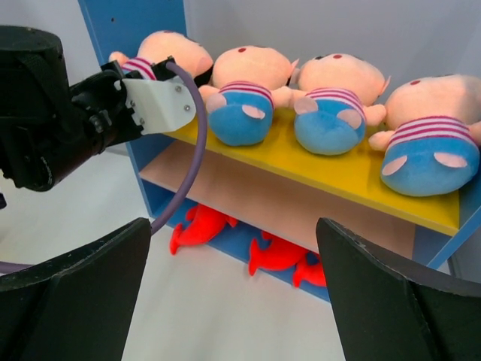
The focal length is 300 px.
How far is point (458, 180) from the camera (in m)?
0.299
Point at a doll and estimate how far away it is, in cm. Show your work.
Position in the image: (341, 86)
Edges: (332, 155), (345, 54)
Size in pixels = √((345 - 332)² + (155 - 54)²) = 102 px
True size ≈ 14.0 cm
Distance from the camera = focal length × true size / size in pixels = 300 × 14.0 / 102 = 41.2 cm
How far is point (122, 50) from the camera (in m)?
0.432
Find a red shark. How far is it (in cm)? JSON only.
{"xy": [207, 223], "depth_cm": 58.0}
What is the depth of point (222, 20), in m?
0.534
